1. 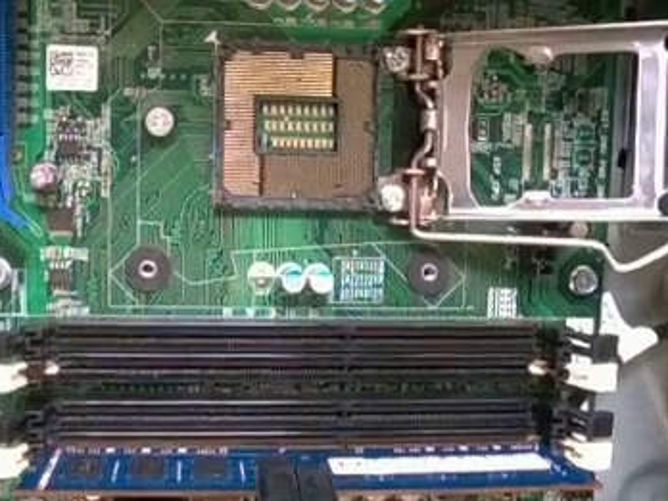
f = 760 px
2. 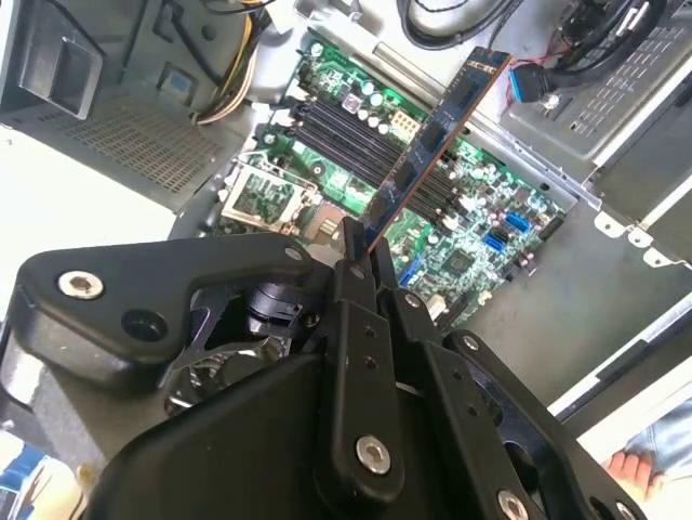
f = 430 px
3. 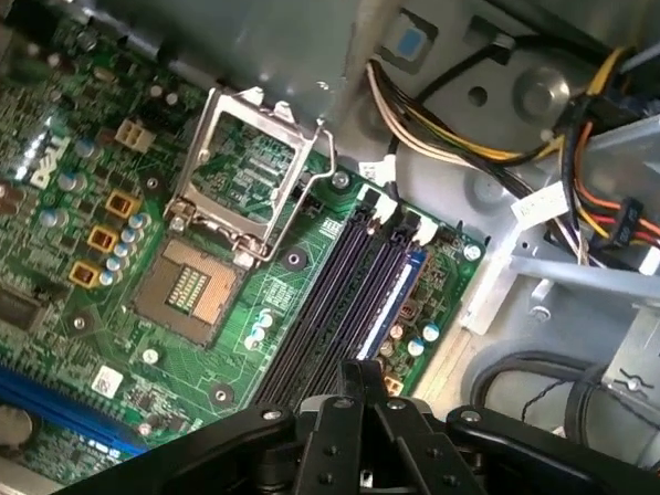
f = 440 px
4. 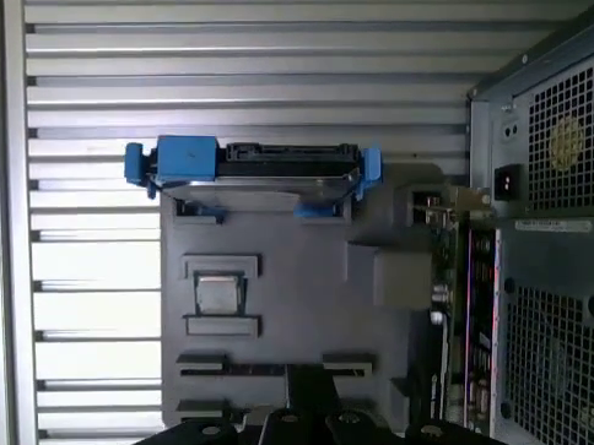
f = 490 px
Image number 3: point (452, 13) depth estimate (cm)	21.6
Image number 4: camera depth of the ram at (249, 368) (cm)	35.9
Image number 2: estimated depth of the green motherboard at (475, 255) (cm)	37.4
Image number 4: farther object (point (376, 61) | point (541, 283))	point (376, 61)
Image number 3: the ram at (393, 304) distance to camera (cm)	20.1
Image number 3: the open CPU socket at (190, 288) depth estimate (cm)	20.7
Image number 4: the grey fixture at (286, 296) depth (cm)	36.8
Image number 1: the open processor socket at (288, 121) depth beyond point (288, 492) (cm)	4.6
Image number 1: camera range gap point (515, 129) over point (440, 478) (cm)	3.0
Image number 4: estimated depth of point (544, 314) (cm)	27.6
